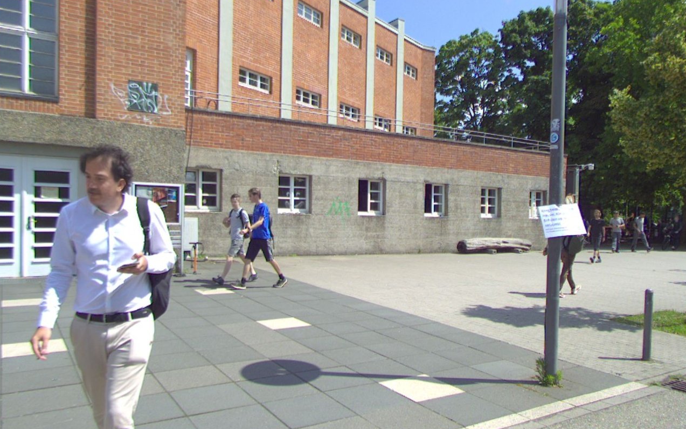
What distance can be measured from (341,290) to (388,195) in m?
8.88

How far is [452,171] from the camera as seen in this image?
20.1 metres

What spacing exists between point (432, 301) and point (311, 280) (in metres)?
2.98

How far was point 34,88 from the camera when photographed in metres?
10.6

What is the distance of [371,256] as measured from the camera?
56.7 feet

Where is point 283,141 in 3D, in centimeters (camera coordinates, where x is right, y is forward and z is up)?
(-180, 1632, 214)

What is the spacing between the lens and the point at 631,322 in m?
7.94

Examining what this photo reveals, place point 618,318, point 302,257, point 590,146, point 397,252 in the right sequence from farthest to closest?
point 590,146, point 397,252, point 302,257, point 618,318

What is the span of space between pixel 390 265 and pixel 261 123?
18.4 ft

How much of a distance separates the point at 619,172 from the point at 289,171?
77.6ft

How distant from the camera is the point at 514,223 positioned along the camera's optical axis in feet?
72.4

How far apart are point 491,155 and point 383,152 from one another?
5381 mm

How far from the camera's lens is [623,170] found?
30.5 m

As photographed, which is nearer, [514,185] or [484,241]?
[484,241]

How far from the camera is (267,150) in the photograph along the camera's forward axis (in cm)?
1604

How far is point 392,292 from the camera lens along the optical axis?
998 centimetres

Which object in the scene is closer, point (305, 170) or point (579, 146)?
point (305, 170)

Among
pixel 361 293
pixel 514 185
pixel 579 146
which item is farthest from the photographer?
pixel 579 146

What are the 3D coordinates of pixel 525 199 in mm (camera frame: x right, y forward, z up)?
(7610, 22418, 602)

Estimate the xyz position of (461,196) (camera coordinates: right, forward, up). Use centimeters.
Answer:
(452, 2044, 64)

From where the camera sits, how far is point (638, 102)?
8.49 metres

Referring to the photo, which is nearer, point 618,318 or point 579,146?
point 618,318

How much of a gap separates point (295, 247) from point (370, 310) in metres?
8.60
